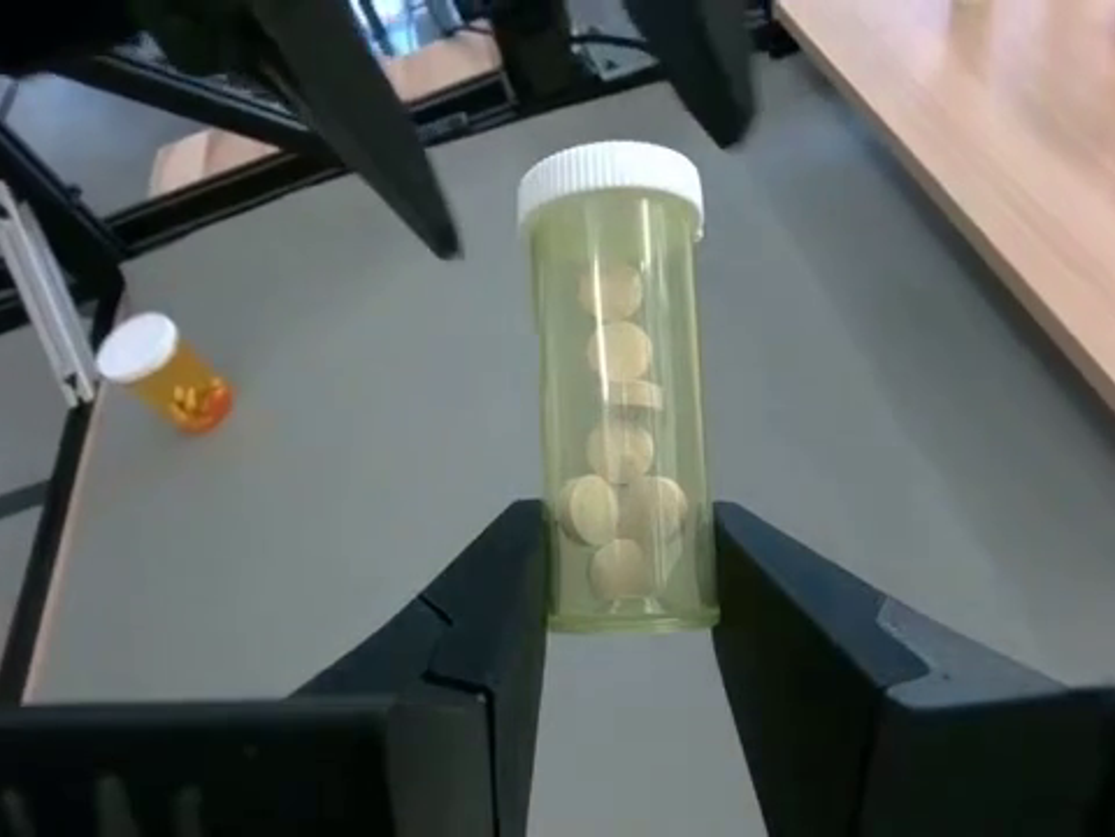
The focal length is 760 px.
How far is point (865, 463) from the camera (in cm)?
33.5
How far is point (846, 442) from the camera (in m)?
0.343
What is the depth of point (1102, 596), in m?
0.280
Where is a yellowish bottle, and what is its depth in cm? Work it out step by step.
Pixel: (609, 196)
Edge pixels: (608, 142), (625, 628)
Size in the image = √((625 − 608)² + (628 − 142)²) = 486 px
Actual size ≈ 6.0 cm
Distance = focal length × actual size ÷ size in the image = 760 × 6.0 ÷ 486 = 9.4 cm
